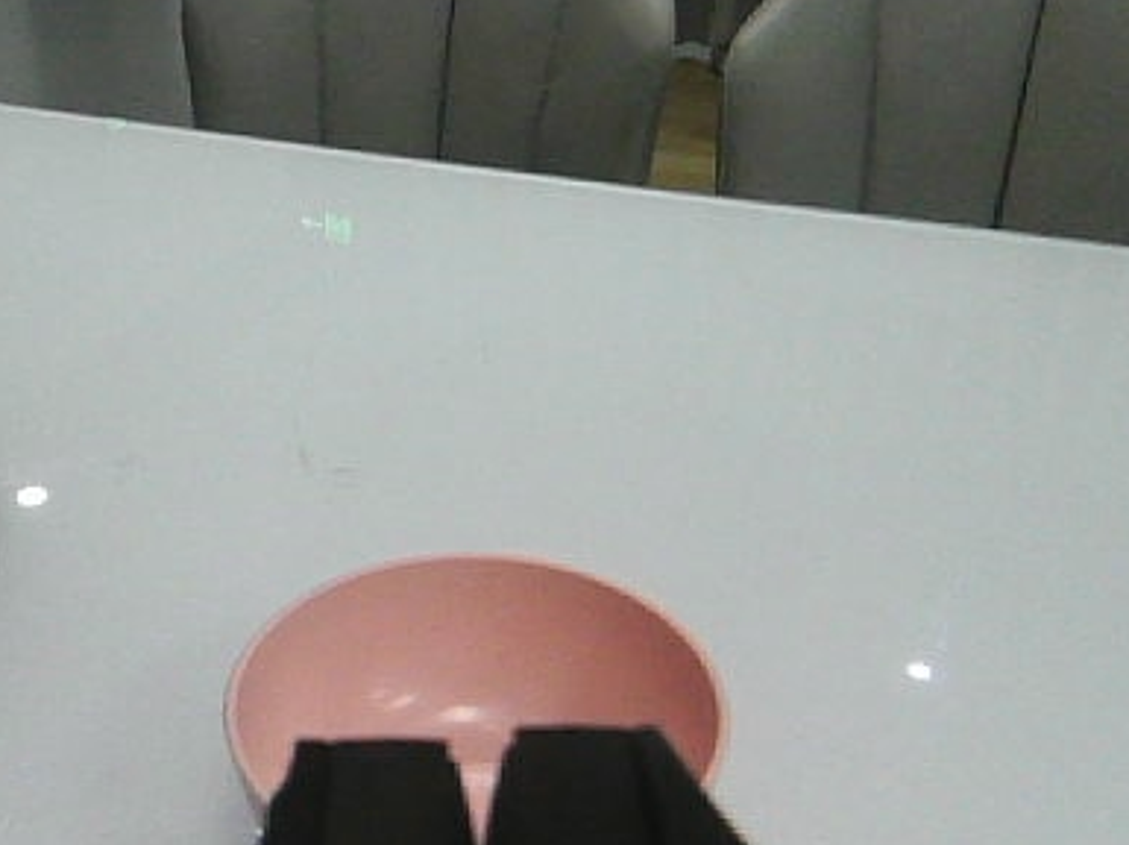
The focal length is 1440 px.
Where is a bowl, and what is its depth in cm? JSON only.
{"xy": [458, 649], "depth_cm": 44.2}
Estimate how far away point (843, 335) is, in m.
0.730
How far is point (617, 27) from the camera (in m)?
1.256
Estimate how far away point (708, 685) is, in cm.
39.5
